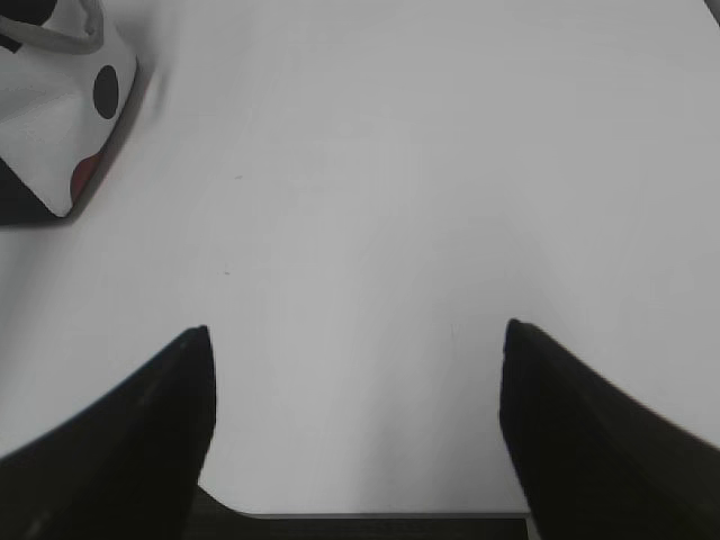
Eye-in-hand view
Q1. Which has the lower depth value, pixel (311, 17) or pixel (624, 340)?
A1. Pixel (624, 340)

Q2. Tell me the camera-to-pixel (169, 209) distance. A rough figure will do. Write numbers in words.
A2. Four hundred fifty-six millimetres

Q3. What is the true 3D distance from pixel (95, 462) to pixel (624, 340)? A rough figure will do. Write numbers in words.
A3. Three hundred thirty-four millimetres

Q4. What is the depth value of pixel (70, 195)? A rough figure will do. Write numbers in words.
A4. Four hundred fifty-one millimetres

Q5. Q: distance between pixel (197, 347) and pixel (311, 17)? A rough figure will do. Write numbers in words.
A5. Five hundred fifty-four millimetres

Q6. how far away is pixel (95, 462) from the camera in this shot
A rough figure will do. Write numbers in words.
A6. Seventy-one millimetres

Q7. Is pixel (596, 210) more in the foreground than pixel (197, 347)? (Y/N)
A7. N

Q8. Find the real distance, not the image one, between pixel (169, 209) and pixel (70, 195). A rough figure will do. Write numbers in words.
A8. Seventy-nine millimetres

